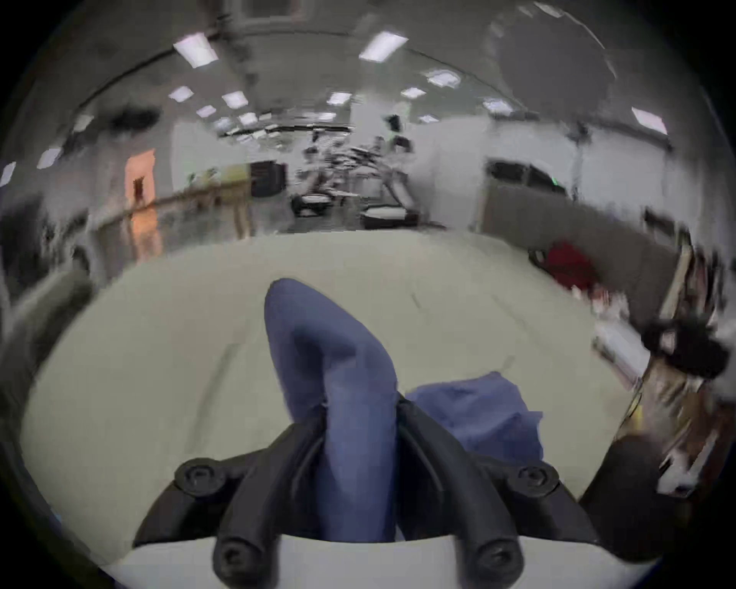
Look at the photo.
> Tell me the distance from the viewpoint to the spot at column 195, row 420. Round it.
20 centimeters.
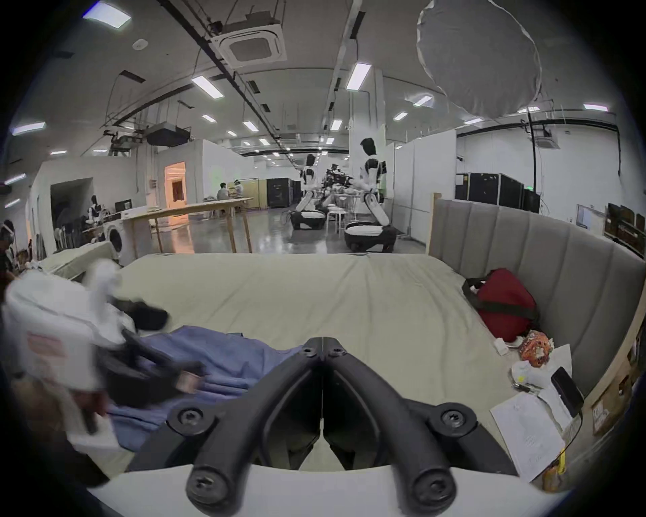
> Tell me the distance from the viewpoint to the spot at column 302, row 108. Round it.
672 centimeters.
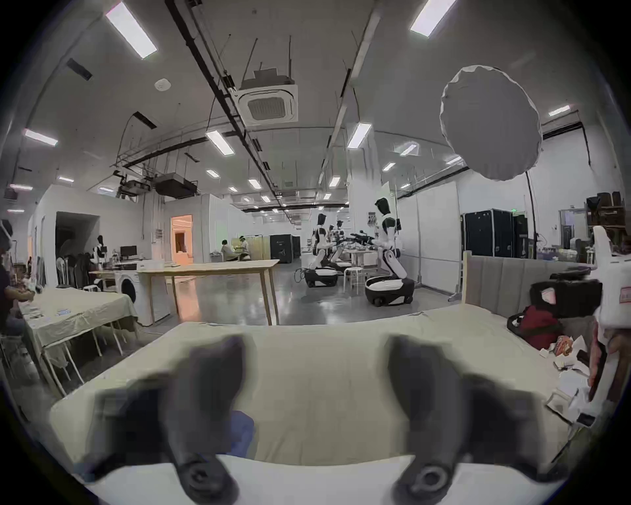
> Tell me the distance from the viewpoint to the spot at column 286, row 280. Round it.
489 centimeters.
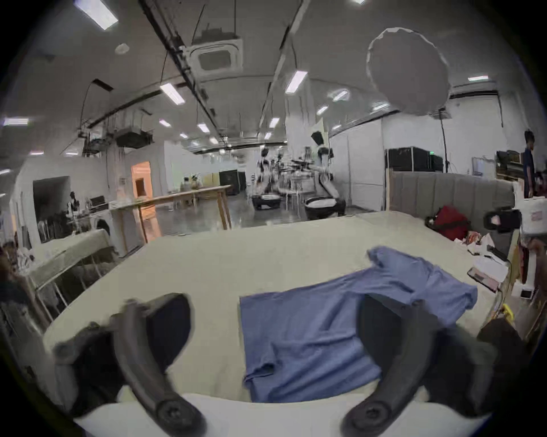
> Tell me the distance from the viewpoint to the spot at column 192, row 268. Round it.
61 centimeters.
